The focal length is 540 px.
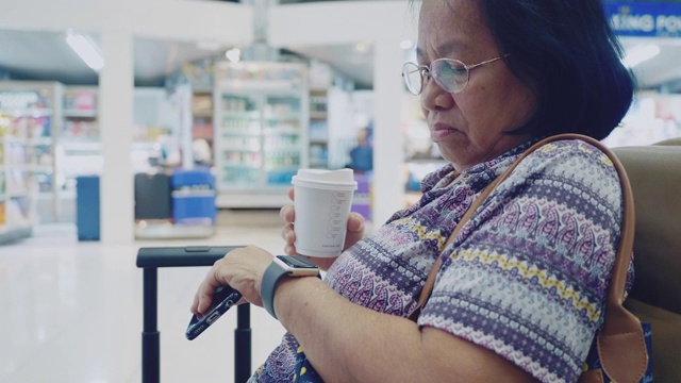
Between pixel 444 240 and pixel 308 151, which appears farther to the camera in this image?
pixel 308 151

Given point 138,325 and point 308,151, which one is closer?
point 138,325

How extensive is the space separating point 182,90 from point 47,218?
3712mm

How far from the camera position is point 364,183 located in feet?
28.3

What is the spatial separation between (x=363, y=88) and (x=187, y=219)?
24.3 feet

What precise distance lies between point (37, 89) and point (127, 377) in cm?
897

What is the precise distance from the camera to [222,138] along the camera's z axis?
10.1 metres

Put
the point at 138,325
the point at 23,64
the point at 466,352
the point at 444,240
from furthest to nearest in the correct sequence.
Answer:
the point at 23,64 → the point at 138,325 → the point at 444,240 → the point at 466,352

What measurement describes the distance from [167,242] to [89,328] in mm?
4481

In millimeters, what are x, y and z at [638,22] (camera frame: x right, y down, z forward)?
(3814, -2155, 6938)

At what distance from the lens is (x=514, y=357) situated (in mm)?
628

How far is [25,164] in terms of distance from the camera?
8133mm

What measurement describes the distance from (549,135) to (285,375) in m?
0.67

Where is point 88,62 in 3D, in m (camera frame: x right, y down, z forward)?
(-5.40, -2.77, 11.64)

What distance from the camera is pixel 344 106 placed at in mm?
11820

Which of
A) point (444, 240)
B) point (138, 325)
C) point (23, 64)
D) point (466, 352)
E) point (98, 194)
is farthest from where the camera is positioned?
point (23, 64)

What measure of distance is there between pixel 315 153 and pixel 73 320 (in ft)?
23.2

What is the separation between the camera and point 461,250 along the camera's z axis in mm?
717

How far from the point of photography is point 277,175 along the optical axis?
10.1 metres

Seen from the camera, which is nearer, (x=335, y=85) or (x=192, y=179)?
(x=192, y=179)

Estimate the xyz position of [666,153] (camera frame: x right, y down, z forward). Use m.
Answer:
(0.56, -0.07, 0.94)

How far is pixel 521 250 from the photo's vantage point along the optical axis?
2.18 feet

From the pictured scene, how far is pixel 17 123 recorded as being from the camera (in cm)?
801
